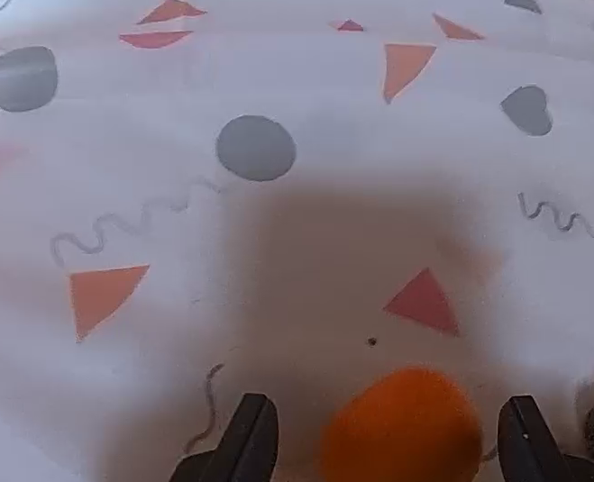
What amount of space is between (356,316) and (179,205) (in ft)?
0.23

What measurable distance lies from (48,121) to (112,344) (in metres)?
0.10

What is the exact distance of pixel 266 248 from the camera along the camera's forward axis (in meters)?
0.18

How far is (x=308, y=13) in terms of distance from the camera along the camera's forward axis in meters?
0.28

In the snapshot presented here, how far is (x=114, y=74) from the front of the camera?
20.7 centimetres

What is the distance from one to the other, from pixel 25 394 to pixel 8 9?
205 mm

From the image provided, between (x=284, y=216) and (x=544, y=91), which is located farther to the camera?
(x=544, y=91)

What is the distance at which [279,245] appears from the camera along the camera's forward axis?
186 mm

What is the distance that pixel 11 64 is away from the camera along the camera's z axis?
195 millimetres

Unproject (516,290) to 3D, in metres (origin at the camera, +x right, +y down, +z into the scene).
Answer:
(0.081, 0.018, 0.192)

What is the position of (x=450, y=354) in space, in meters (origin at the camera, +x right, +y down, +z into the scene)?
(0.049, 0.037, 0.170)

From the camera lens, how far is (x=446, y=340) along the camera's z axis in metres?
0.17

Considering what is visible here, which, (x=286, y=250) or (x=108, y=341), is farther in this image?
(x=286, y=250)

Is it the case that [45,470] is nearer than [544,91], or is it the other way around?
[45,470]

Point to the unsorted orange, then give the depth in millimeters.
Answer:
[399, 444], 107 millimeters

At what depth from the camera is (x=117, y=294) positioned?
0.16m

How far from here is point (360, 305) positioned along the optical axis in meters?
0.18

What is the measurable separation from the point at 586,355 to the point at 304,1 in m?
0.23
